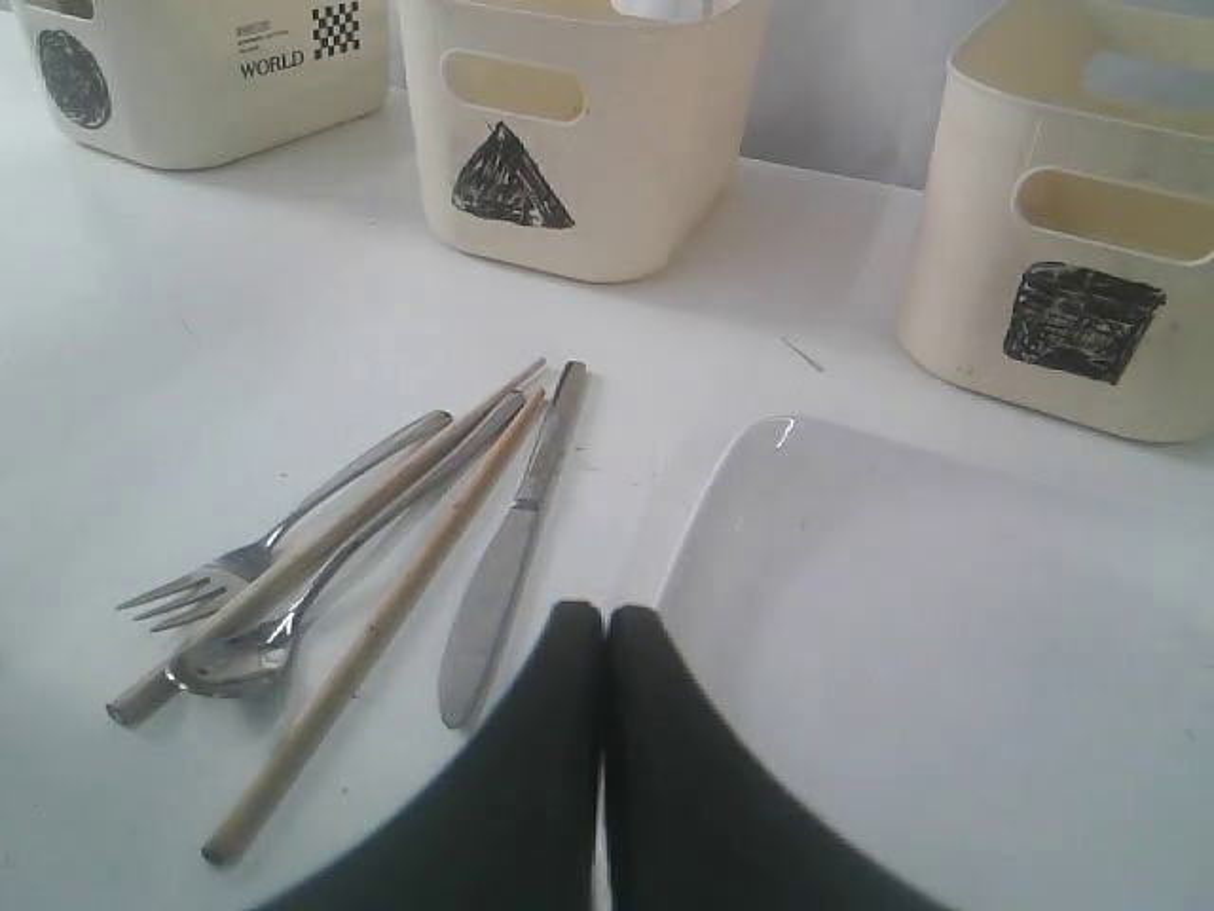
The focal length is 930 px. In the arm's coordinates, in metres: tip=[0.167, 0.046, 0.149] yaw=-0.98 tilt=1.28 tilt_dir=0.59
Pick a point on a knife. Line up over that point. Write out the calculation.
Knife: at (482, 621)
Where the gripper would land: below the image
Gap right in the image ≈ -0.041 m
Gap up in the image ≈ 0.153 m
Image right, in the arm's axes = (cos(yaw), sin(yaw)) = (cos(-0.98), sin(-0.98)) = (0.557, -0.830)
Image up, in the arm's axes = (-sin(yaw), cos(yaw)) = (0.830, 0.557)
Move = gap right × image right + gap up × image up = -0.041 × (0.557, -0.830) + 0.153 × (0.830, 0.557) = (0.104, 0.119) m
New position = tip + move = (0.167, 0.046) + (0.104, 0.119) = (0.271, 0.165) m
Distance to move = √(0.104² + 0.119²) = 0.158 m
Already lined up (within 0.02 m)? 0.158 ≥ 0.02, so no
